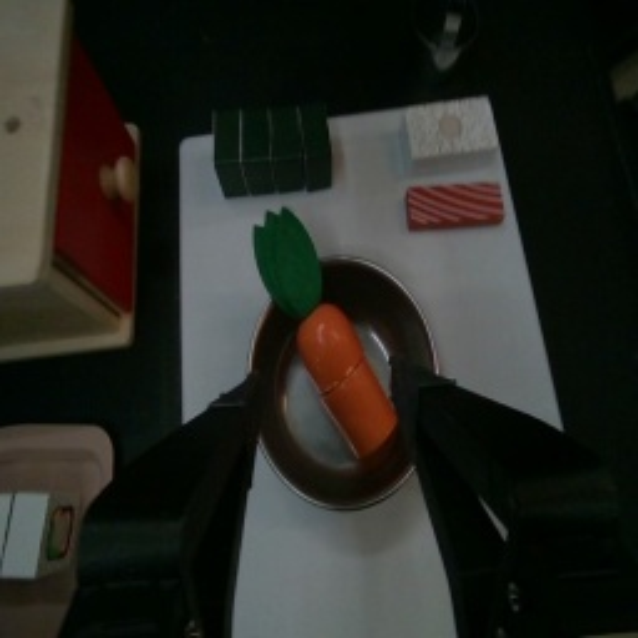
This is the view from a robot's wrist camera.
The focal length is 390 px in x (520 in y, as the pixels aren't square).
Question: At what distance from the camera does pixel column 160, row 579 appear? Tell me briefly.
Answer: Looks like 6.9 centimeters.

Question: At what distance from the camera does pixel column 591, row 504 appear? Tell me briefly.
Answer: Looks like 7.2 centimeters.

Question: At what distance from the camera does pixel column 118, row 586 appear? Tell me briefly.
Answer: Looks like 6.9 centimeters.

